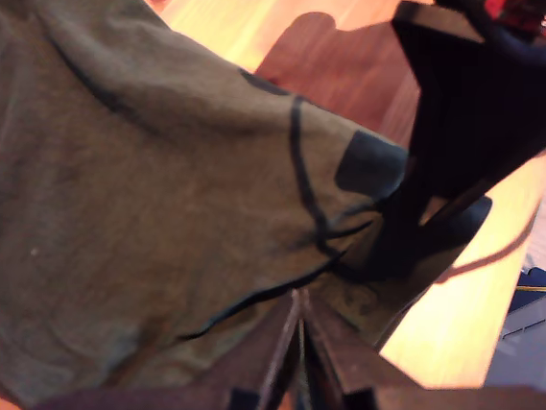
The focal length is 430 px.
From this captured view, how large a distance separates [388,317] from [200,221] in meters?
0.10

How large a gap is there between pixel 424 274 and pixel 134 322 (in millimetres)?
127

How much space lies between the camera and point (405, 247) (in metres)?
0.19

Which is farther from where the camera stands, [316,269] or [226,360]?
[316,269]

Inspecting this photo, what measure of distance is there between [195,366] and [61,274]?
0.07m

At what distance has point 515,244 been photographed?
203 millimetres

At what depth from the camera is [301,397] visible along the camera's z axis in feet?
0.57

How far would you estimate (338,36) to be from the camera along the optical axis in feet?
0.82

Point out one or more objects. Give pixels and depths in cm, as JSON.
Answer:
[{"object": "underwear", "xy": [146, 213], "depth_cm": 20.4}]

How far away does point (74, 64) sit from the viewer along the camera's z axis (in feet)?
0.75

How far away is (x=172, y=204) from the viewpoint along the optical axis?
0.20 meters

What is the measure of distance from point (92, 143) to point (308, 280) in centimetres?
12.4

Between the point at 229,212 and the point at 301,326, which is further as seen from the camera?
the point at 229,212

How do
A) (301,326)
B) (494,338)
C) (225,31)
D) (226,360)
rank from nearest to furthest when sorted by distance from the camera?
(226,360) → (301,326) → (494,338) → (225,31)

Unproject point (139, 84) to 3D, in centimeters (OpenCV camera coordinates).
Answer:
(-6.4, -5.9, 21.4)

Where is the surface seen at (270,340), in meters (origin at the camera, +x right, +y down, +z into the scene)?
(-0.001, 0.030, 0.097)

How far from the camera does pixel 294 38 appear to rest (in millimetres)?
250

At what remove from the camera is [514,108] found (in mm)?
127
